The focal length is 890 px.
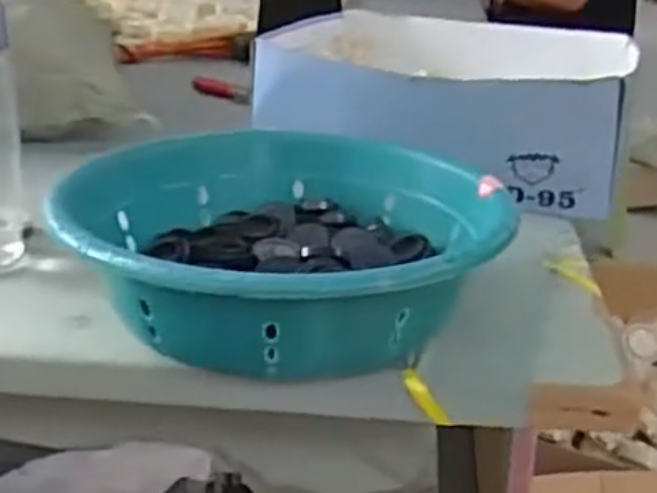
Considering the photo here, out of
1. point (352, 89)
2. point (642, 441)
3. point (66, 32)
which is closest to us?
point (352, 89)

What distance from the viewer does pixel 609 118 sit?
2.314 feet

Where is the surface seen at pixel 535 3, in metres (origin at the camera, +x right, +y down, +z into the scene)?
(0.492, -0.577, 2.086)

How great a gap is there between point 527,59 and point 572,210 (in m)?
0.254

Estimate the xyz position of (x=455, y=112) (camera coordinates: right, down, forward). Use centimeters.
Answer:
(10.3, -10.9, 72.1)

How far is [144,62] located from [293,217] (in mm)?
762

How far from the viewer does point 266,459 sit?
2.303 feet

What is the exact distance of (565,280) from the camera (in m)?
0.625

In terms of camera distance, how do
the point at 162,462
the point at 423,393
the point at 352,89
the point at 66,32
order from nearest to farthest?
the point at 423,393
the point at 162,462
the point at 352,89
the point at 66,32

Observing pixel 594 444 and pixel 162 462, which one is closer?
pixel 162 462

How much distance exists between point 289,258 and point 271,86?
0.292 metres

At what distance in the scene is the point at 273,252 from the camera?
555 millimetres

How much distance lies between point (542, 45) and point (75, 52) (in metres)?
0.472

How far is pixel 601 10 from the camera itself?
2.189 meters

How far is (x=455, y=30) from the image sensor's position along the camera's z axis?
96.5 cm

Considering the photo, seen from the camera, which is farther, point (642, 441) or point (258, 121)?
point (642, 441)

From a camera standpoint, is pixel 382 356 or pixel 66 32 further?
pixel 66 32

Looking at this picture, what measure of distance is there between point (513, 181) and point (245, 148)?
0.828 feet

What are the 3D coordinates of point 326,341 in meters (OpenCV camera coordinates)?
(-0.001, 0.052, 0.487)

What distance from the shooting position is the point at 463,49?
960 mm

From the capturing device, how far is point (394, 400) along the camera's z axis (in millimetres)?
514

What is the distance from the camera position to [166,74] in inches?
50.10

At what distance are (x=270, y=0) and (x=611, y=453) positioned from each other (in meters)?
0.732
